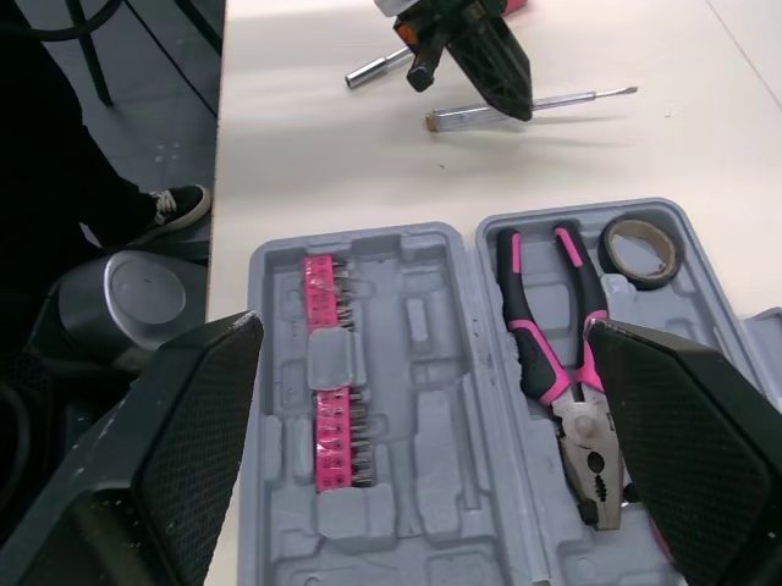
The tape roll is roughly 43 millimeters across.
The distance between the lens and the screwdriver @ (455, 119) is 328 millimeters.
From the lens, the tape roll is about 265 millimeters away.
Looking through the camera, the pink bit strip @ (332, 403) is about 225 millimeters away.
